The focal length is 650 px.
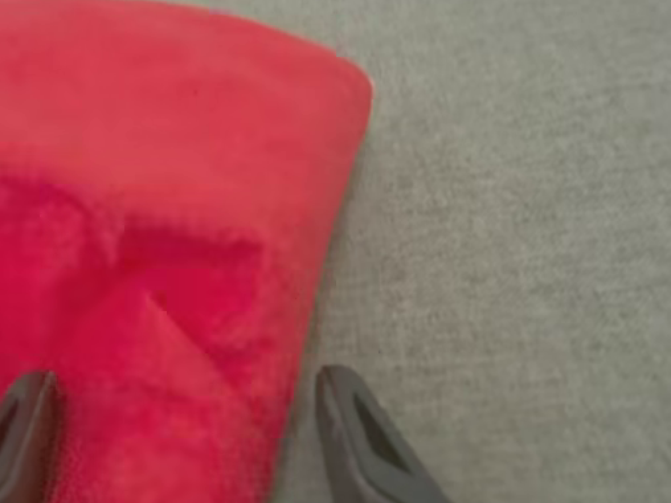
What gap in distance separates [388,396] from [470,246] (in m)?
0.035

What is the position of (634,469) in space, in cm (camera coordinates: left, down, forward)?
(-4.4, 3.3, 10.1)

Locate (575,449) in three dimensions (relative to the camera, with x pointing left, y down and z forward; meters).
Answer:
(-0.037, 0.031, 0.103)

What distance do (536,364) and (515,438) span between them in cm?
1.4

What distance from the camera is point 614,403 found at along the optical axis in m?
0.108

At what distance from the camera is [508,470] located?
102mm

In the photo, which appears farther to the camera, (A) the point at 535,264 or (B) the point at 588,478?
(A) the point at 535,264

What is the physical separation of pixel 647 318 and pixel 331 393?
55 mm

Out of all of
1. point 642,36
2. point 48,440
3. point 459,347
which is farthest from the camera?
point 642,36

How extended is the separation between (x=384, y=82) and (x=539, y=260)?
0.064 m

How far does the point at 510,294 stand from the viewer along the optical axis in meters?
0.123

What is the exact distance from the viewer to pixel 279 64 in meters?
0.130

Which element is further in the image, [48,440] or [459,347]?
[459,347]

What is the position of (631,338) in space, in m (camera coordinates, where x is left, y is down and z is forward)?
(-0.048, 0.015, 0.115)

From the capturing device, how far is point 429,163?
148mm

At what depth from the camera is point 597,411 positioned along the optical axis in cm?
10.7

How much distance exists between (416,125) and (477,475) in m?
0.083

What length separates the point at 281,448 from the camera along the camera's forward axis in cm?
10.7

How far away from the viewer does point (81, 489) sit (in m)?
0.085

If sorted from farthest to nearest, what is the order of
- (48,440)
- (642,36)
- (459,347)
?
(642,36) > (459,347) > (48,440)

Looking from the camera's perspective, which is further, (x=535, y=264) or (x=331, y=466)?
(x=535, y=264)

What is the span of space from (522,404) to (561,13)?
0.107 m

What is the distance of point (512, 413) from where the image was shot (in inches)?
4.25
